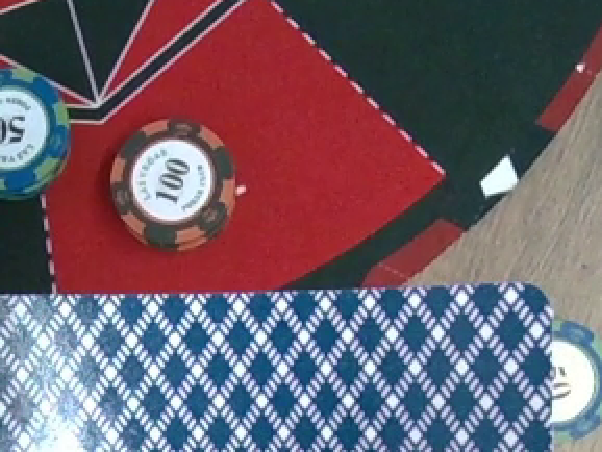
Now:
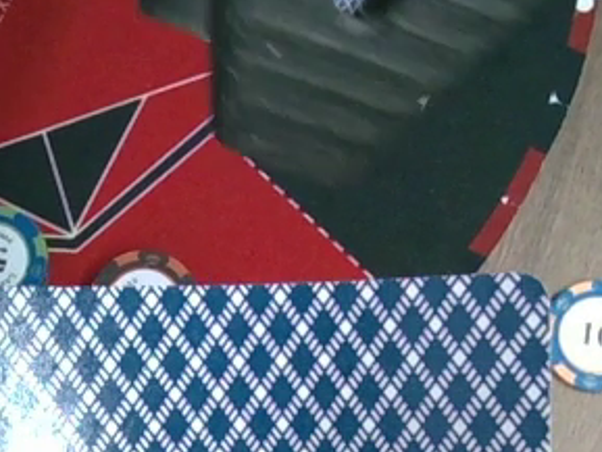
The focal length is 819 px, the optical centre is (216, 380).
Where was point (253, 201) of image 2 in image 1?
[296, 66]
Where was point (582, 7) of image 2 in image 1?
out of view
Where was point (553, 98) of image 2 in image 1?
out of view
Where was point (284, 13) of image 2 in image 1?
out of view
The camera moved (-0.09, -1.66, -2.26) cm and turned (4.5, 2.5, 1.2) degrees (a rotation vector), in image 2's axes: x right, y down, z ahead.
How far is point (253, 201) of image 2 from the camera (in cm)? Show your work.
In image 1: (296, 66)
Lens distortion: small
Corrected for the turn = (296, 66) rotated by (-4.5, -2.5, -1.2) degrees = (253, 137)
Shift in y = 137 - 201 = -64 px
Pixels from centre = 137 - 380 = -243 px
Depth = (focal length × move down - pixels from centre × move ahead) / shift = (819 × (-1.66) - (-243) × (-2.26)) / (-64) = (-1359.54 - 549.18) / (-64) = -1908.72 / (-64) = 29.8 cm
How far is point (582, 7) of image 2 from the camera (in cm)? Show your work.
In image 1: out of view, so can't triangulate
Depth ≈ 29.9 cm
